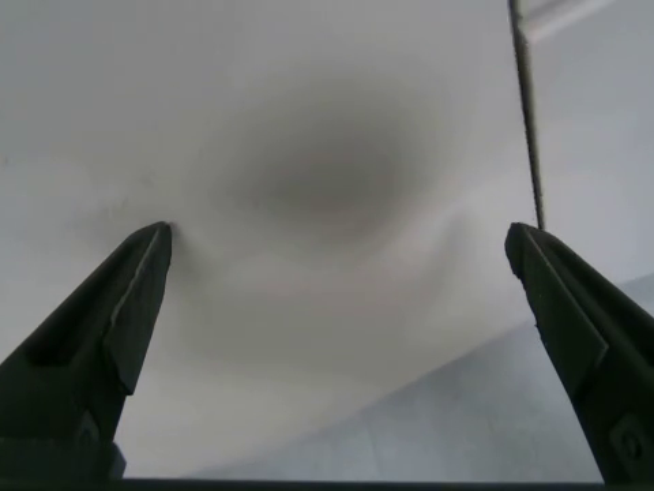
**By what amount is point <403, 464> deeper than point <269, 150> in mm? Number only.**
479

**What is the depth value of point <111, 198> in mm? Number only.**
124

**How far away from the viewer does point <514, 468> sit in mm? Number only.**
541

